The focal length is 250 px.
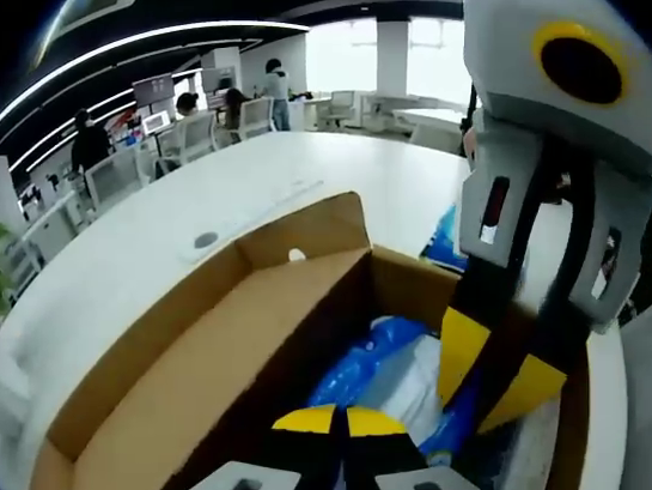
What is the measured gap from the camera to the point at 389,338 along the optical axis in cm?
13.9

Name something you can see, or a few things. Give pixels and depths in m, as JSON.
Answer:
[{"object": "brown shoe box", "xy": [184, 369], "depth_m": 0.127}]

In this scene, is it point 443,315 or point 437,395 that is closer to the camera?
point 437,395

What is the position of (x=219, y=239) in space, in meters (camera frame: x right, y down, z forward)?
(-0.154, -0.013, 0.346)

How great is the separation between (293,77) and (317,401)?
578.3 cm

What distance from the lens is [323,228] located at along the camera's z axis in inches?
7.15

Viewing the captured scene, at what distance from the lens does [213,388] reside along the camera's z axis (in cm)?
9.4

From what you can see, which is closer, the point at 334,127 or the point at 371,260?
the point at 371,260

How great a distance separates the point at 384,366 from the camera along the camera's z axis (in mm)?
128

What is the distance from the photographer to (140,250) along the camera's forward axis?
35.2 centimetres

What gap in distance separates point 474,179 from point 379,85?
496.0cm

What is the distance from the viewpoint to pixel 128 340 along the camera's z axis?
0.515 feet

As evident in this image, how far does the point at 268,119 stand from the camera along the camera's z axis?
2.739 meters

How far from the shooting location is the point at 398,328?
142mm

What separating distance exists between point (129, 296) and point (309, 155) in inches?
21.43

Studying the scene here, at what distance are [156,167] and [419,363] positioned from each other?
2.925m

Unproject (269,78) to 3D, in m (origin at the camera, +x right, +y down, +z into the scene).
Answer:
(-0.746, -2.206, 2.737)

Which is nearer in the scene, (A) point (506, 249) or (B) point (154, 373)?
(A) point (506, 249)
